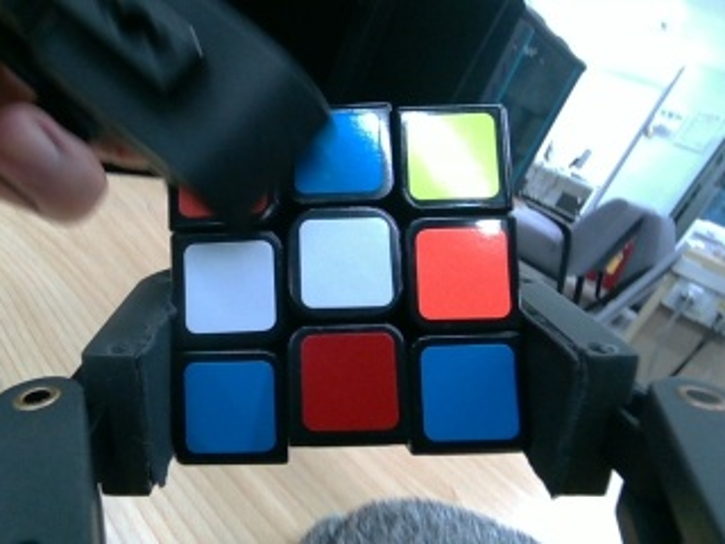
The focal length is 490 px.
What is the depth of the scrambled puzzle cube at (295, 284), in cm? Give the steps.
True span: about 5.5 cm
Opposite edges: (176, 290), (515, 273)
Span in the image = sqrt((515 - 176)^2 + (290 - 273)^2) = 339 px
Distance from the camera = focal length * true span / span in the image = 490 * 5.5 / 339 = 7.9 cm
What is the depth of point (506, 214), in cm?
8.1
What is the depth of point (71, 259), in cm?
32.9
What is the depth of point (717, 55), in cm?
339.4
